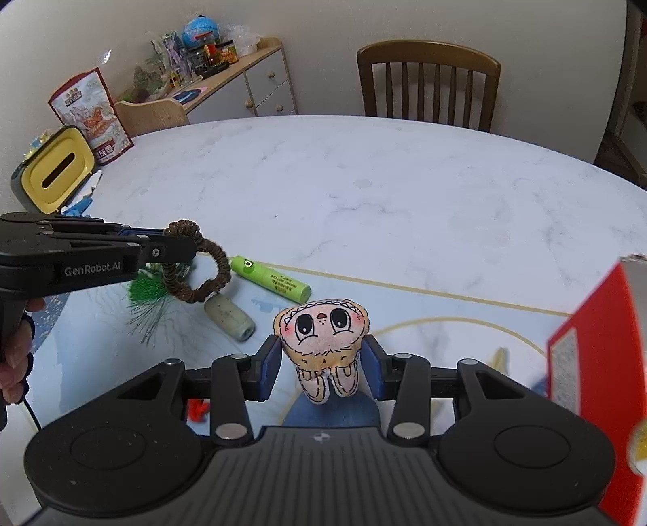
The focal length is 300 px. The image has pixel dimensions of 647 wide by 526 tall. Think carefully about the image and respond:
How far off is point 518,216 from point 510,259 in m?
0.07

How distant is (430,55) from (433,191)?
717 millimetres

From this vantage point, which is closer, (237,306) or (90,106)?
(237,306)

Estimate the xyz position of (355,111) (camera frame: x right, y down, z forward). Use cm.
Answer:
(13.6, -61.2, 104.6)

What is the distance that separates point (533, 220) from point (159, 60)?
1.03 meters

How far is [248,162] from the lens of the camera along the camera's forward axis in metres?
0.41

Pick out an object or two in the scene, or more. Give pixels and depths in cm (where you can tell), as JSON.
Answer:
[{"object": "brown hair tie", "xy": [197, 265]}, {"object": "red box", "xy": [595, 347]}, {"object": "beige cylinder", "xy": [229, 318], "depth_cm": 23.6}, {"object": "plush doll", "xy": [323, 338], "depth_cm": 14.1}, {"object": "green tube", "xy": [269, 278], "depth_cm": 25.5}]

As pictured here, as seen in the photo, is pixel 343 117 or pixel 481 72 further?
pixel 481 72

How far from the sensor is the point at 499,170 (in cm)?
32.1

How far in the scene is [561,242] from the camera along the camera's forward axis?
24.5cm

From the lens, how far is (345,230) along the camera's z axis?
29.6 cm

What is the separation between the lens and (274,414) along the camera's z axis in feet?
0.66

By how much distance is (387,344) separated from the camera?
0.723 feet

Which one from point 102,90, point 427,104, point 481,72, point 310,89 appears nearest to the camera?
point 102,90

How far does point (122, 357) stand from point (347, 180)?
31.4cm

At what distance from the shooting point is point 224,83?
0.66 metres

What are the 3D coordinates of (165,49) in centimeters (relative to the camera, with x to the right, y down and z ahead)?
(-50.8, -72.8, 70.0)

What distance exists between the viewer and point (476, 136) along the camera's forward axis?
37.1cm
